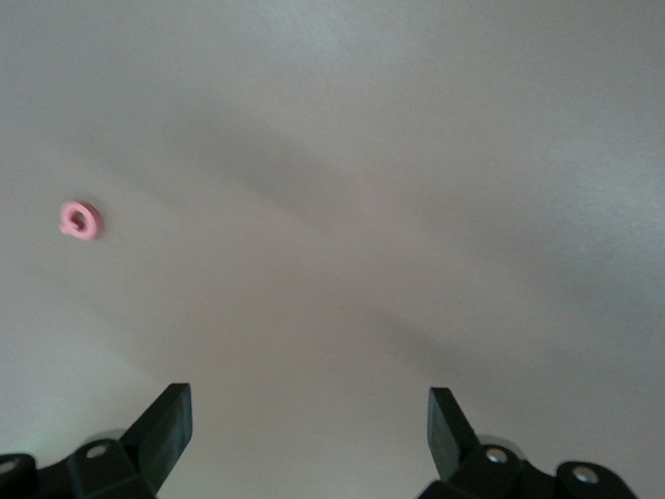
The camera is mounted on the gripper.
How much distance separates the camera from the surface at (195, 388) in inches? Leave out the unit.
14.9
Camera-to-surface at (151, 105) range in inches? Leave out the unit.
11.8
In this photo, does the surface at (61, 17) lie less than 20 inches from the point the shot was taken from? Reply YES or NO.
YES.
